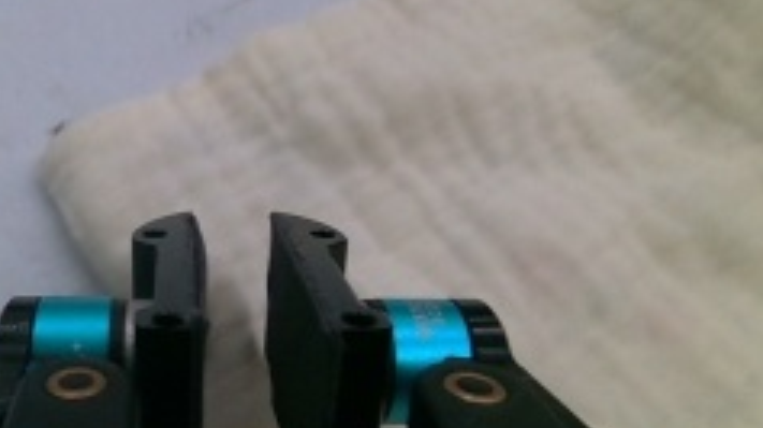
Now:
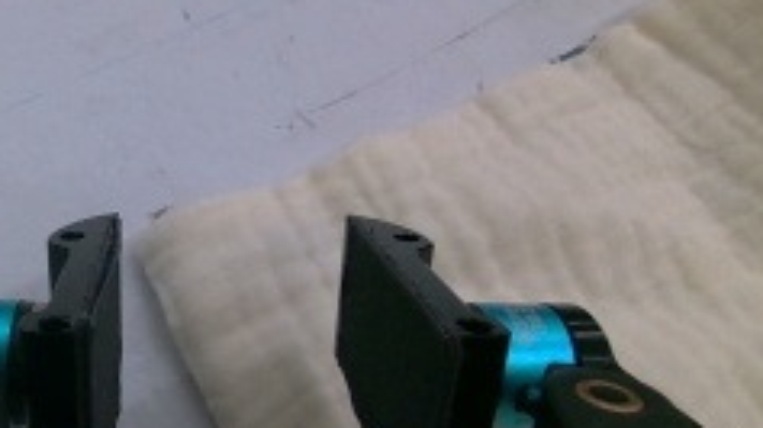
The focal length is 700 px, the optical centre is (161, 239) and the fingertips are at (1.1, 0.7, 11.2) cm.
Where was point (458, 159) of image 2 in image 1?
[354, 43]
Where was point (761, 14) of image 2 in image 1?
out of view
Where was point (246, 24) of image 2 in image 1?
out of view
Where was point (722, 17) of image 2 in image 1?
out of view
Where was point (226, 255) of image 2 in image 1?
[122, 161]
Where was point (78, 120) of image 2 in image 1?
out of view
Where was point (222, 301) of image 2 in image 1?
[119, 203]
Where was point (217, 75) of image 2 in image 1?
out of view
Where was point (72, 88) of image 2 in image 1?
out of view
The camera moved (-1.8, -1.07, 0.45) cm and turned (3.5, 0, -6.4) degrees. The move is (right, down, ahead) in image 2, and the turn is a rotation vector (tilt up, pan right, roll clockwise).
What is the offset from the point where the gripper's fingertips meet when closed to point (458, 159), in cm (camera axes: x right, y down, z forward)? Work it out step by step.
Match in image 1: (354, 43)
Lens distortion: small
With the camera's turn undone = (354, 43) rotated by (-3.5, 0, 6.4) degrees = (369, 111)
Shift in x = 369 - 458 = -89 px
Pixels from centre = 369 - 161 = 208 px
Depth = (focal length * move right - pixels from centre * move ahead) / shift = (700 * (-1.8) - 208 * 0.45) / (-89) = (-1260 - 93.6) / (-89) = -1353.6 / (-89) = 15.2 cm
Right of the camera = (x - centre x) * depth / focal length = (458 - 161) * 15.2 / 700 = 6.4 cm
Down from the camera = (y - centre y) * depth / focal length = (159 - 239) * 15.2 / 700 = -1.7 cm
Offset = (right, down, depth) - fingertips = (6.4, -1.7, 15.2) - (1.1, 0.7, 11.2) = (5.3, -2.4, 4.0) cm
Between the fingers? no
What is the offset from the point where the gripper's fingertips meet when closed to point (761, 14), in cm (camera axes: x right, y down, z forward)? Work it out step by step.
Match in image 1: out of view, so can't triangulate
Depth ~ 18.3 cm
Right of the camera ~ 15.9 cm
Down from the camera ~ -6.0 cm
Offset = (right, down, depth) - fingertips = (15.9, -6.0, 18.3) - (1.1, 0.7, 11.2) = (14.8, -6.7, 7.1) cm
Between the fingers? no
